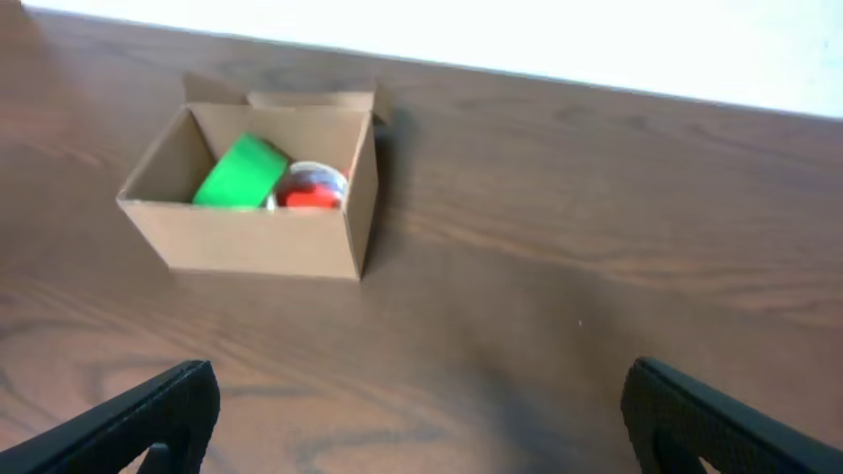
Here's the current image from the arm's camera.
In the picture, is moving to the box at 285,241 from the centre a move towards or away from the right edge?
Answer:
away from
If the image gets a direction arrow showing which way the gripper must move to reach the green tape roll, does it point right or left?
Answer:
left
